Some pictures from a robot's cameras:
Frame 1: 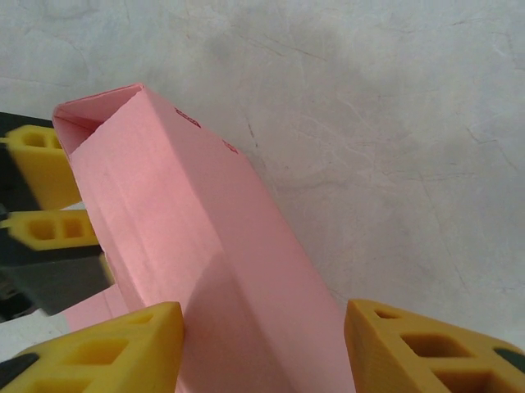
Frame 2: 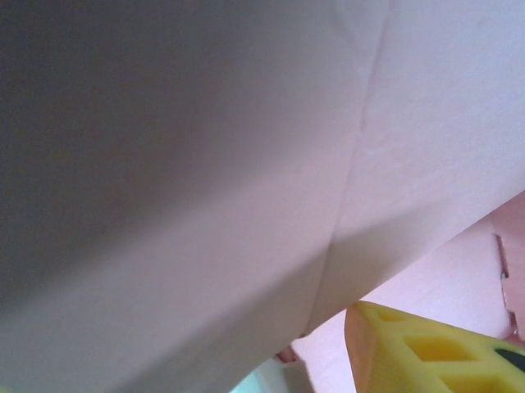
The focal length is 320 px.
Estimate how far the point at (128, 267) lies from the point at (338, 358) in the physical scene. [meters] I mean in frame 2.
0.114 m.
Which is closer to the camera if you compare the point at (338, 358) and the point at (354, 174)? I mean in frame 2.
The point at (354, 174).
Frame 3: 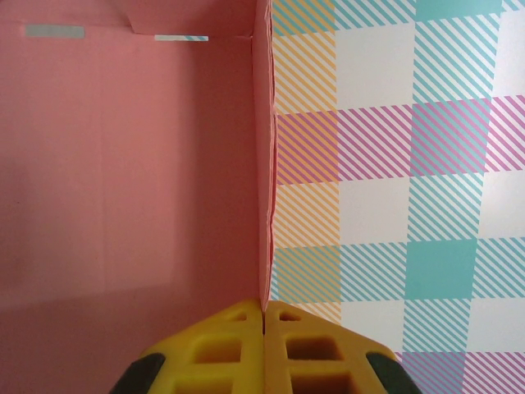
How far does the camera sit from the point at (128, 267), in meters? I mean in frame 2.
0.046 m.
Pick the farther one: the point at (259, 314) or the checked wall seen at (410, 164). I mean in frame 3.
The checked wall seen at (410, 164).
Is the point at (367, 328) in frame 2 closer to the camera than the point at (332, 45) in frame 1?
Yes.
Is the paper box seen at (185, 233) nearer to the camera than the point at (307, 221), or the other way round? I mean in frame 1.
The paper box seen at (185, 233).
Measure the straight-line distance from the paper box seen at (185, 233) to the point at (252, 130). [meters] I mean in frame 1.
0.118 m.
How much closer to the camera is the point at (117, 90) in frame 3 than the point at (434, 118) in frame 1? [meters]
0.046 m.
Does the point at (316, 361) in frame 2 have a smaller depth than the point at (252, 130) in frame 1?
Yes.
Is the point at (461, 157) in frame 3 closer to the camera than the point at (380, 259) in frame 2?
No.
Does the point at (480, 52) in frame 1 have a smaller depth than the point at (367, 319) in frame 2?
No.
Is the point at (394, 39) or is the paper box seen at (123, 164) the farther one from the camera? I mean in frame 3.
The point at (394, 39).
